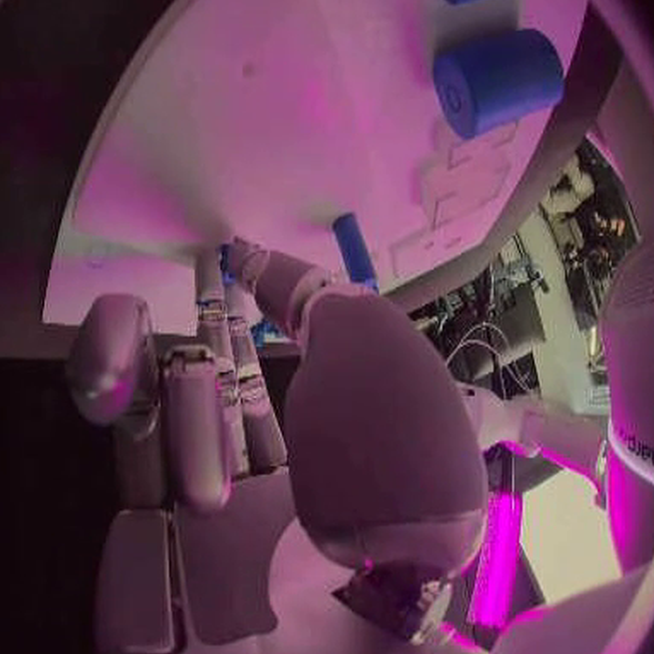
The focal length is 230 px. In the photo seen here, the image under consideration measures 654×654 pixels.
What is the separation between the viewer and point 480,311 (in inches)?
29.69

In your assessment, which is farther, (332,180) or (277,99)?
(332,180)

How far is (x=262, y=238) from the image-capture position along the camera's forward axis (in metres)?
0.15

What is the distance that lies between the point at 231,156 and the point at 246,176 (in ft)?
0.04

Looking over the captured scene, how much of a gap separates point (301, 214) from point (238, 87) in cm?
8.0

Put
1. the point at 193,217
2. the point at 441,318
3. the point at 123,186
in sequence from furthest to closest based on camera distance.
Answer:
the point at 441,318, the point at 193,217, the point at 123,186

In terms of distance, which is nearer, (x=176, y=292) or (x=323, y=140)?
(x=323, y=140)

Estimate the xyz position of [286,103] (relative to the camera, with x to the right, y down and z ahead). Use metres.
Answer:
(-0.014, -0.073, 0.076)

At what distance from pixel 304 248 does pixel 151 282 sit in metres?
0.12

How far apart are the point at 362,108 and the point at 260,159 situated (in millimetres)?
52

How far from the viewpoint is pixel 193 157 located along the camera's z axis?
3.08 inches

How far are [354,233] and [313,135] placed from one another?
0.06 metres

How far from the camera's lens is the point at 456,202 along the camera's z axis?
16.0cm

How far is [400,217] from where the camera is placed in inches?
7.29

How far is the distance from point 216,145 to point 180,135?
0.052ft

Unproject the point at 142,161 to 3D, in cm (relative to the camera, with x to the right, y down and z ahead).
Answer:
(-7.4, -5.7, 6.6)

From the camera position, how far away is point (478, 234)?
0.30 m

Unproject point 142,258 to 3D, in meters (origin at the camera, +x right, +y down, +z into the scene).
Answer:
(-0.112, -0.036, 0.110)

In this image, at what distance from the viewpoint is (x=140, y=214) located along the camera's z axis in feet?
0.28

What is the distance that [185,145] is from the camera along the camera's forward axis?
7.2 cm

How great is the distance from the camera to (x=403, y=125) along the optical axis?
4.08 inches

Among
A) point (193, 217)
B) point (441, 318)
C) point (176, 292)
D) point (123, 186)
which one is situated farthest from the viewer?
point (441, 318)
